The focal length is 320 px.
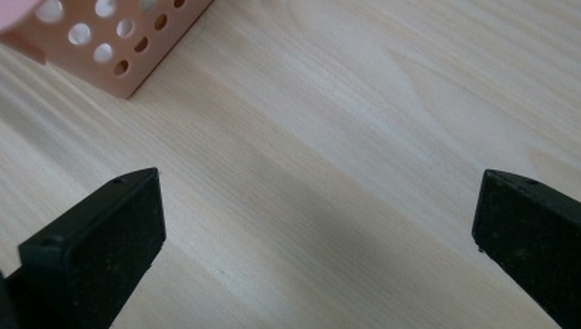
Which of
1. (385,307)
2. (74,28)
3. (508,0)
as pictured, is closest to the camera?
(74,28)

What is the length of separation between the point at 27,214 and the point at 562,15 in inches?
11.99

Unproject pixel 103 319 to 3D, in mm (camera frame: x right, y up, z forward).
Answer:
(-38, -31, 65)

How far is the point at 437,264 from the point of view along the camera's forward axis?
6.05 inches

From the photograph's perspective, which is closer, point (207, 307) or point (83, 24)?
point (83, 24)

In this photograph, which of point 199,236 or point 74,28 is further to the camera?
point 199,236

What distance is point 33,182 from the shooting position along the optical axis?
17.2 cm

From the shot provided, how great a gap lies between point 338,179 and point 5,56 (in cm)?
20.4

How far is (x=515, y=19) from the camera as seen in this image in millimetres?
171

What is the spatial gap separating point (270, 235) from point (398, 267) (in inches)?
2.51

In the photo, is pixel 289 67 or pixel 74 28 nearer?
pixel 74 28

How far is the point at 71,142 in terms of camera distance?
0.174 metres

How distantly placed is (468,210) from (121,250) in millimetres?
151

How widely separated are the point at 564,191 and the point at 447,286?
0.244ft

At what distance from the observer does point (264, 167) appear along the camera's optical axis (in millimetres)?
165

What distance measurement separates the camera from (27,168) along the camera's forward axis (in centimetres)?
17.3

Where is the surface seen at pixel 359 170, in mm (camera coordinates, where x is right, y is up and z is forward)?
(35, -3, 162)

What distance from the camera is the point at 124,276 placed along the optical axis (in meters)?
0.071

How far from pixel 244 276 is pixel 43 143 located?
5.20 inches

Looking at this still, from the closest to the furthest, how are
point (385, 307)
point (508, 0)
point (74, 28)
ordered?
point (74, 28) < point (385, 307) < point (508, 0)

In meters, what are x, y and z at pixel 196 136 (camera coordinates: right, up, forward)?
(-0.050, 0.015, 0.170)

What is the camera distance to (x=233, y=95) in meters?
0.173

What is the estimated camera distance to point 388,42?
0.566ft
